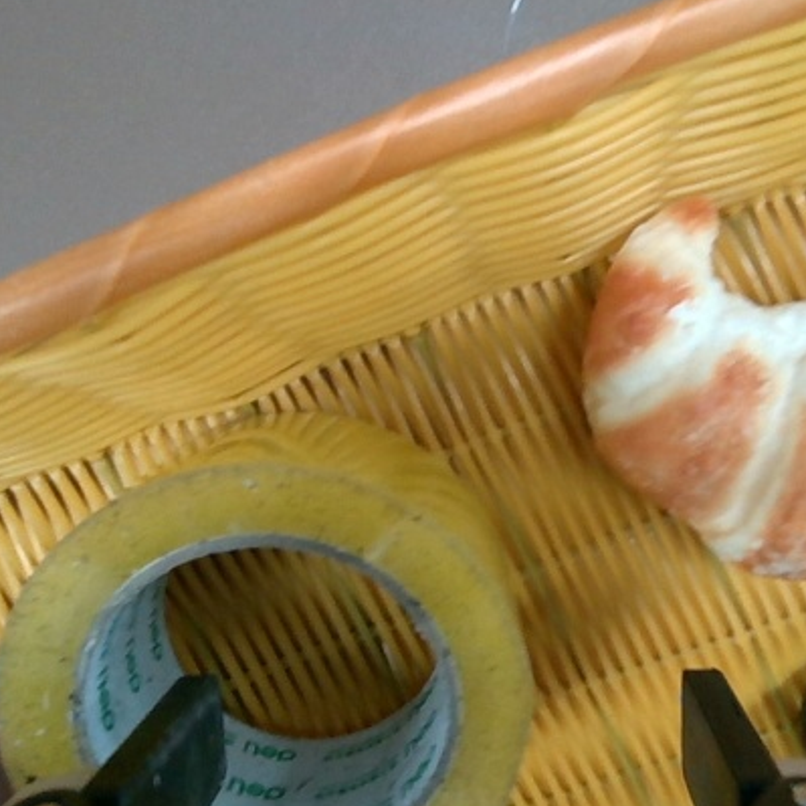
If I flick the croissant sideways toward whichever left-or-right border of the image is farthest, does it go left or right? Left.
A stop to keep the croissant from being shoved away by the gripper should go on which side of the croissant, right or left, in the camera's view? Right.
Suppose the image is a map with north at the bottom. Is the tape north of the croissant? Yes.
